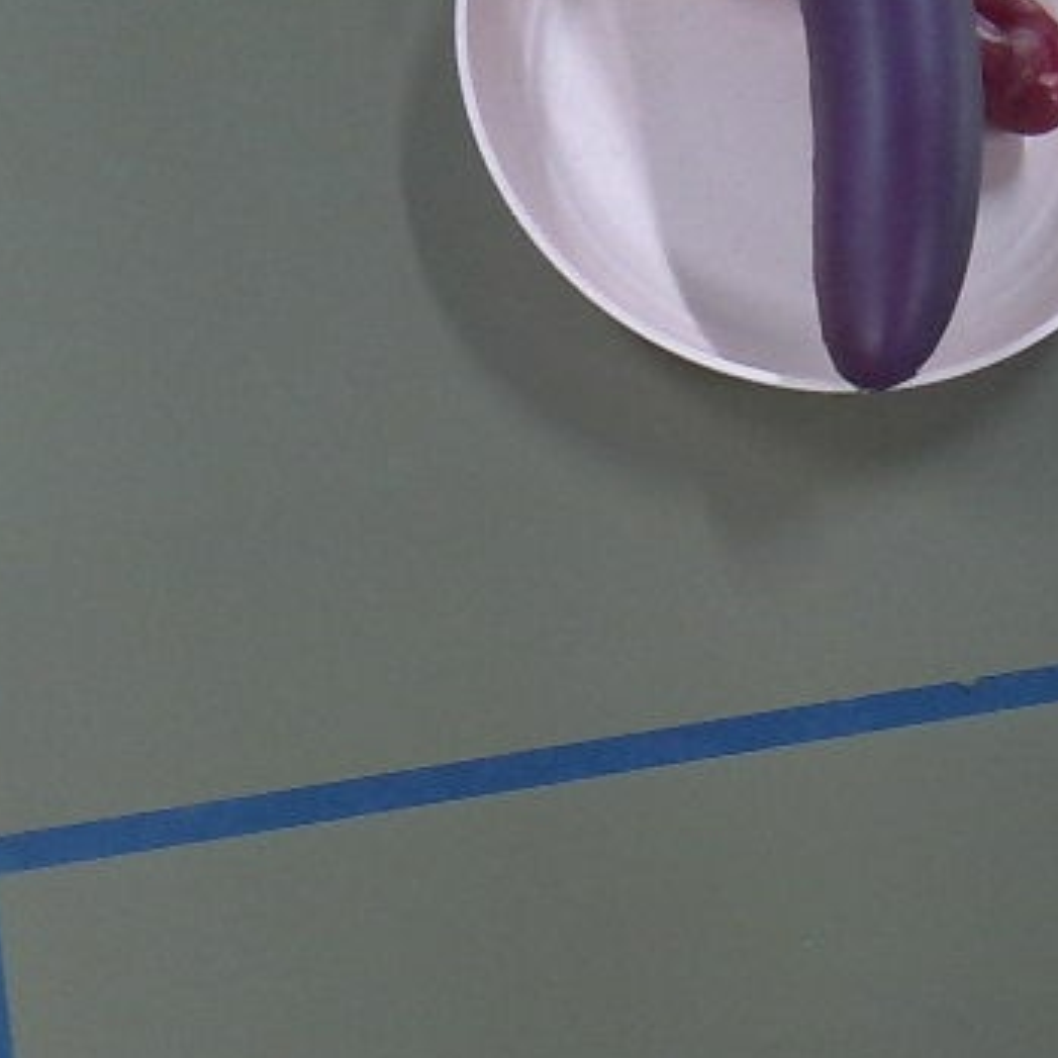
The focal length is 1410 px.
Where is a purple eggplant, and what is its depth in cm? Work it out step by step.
Pixel: (889, 19)
Edges: (812, 175), (979, 167)
Apparent size = √((979 − 812)² + (175 − 167)²) = 167 px
Actual size ≈ 4.0 cm
Distance = focal length × actual size / apparent size = 1410 × 4.0 / 167 = 33.8 cm
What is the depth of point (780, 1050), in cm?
37.3
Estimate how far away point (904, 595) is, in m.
0.387
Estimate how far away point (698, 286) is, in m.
0.387
